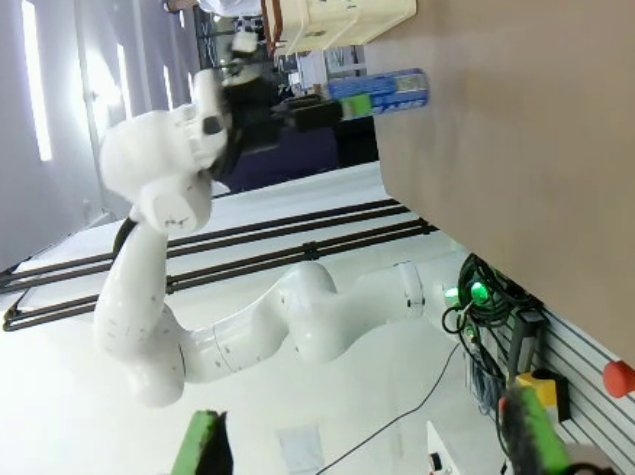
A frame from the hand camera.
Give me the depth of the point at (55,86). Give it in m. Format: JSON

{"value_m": 3.21}

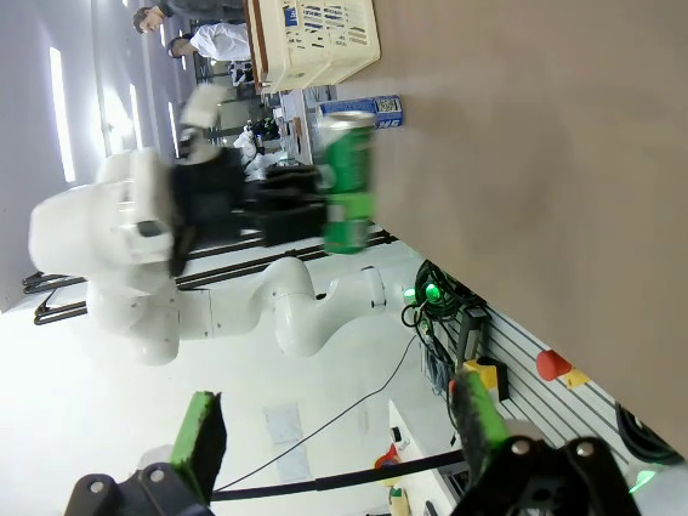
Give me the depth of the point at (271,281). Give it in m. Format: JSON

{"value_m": 1.02}

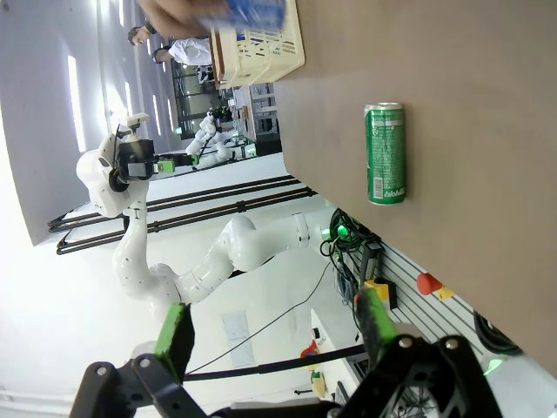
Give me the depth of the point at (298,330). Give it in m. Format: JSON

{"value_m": 2.42}

